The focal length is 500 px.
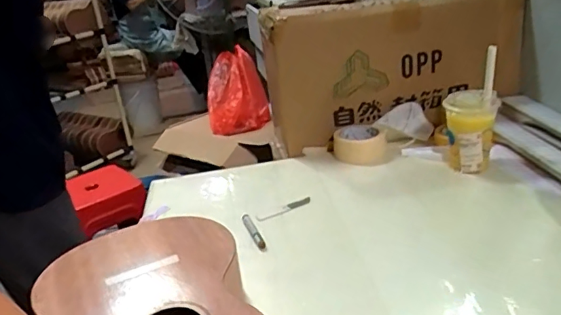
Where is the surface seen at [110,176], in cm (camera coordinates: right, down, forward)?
(-58.9, 6.7, 174.6)

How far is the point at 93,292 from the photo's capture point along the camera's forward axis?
553 millimetres

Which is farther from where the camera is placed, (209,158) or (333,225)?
(209,158)

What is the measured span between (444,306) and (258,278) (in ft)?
0.81

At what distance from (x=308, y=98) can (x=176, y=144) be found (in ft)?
1.84

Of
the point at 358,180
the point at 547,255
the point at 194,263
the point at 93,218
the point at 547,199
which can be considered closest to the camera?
the point at 194,263

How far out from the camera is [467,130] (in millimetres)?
853

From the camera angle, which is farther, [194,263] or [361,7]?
[361,7]

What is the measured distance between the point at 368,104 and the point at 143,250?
582 millimetres

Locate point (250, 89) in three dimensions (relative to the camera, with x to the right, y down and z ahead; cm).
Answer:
(-9.2, -20.7, 153.1)

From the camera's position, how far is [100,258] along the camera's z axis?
60.7 cm

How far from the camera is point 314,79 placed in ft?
3.31

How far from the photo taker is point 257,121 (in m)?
1.44

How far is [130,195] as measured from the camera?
169.1 centimetres

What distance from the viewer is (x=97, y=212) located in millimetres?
1647

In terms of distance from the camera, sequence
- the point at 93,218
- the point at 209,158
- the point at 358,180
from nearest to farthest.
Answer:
the point at 358,180 → the point at 209,158 → the point at 93,218

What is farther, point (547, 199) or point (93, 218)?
point (93, 218)

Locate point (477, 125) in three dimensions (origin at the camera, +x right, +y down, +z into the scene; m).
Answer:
(0.321, -0.053, 0.824)

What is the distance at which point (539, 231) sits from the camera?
2.325 feet

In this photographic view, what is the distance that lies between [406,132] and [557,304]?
1.641 ft

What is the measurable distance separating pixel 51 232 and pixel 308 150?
580 mm

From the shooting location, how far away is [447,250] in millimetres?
709

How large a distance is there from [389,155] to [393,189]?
0.374 ft
